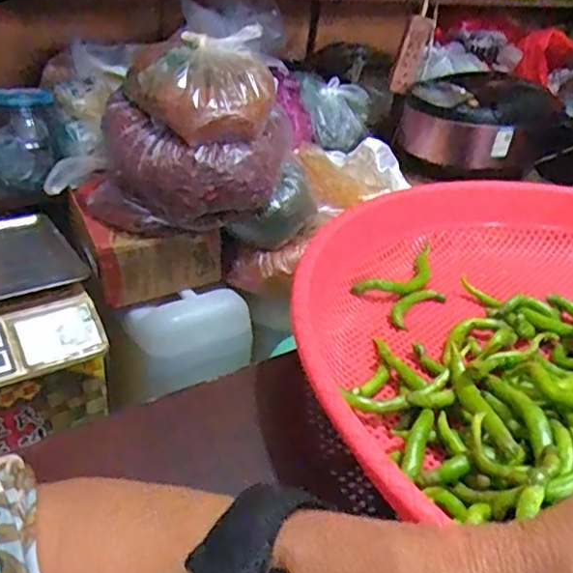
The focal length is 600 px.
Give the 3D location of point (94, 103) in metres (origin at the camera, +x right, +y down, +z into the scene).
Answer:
(-0.353, -0.336, 1.102)

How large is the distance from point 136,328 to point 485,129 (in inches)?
32.52

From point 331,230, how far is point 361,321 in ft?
0.26

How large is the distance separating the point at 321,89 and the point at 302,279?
113.2cm

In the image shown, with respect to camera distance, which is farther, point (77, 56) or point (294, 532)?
point (77, 56)

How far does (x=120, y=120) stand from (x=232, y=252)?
289 millimetres

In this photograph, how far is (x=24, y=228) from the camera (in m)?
1.02

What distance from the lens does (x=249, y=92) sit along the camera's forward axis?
94.9 cm

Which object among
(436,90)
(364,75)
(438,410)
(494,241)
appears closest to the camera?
(438,410)

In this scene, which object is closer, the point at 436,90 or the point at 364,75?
the point at 436,90

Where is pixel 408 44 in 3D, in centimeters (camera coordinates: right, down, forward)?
(27.0, -53.7, 134.8)

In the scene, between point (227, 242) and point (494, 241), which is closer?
point (494, 241)

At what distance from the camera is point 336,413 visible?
31.3cm

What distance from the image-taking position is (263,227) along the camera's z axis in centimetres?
104.0

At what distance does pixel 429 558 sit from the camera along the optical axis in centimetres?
15.7

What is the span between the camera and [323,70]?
1761 mm

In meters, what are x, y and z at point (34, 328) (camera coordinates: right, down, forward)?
(-0.369, 0.061, 0.872)

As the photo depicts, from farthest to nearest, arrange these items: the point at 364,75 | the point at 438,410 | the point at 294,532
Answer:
the point at 364,75 → the point at 438,410 → the point at 294,532

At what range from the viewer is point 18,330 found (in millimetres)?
864

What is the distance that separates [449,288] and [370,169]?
2.367 feet

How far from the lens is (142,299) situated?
3.543 feet

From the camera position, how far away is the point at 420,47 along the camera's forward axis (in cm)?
136.8

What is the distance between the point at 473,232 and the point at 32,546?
50.5cm
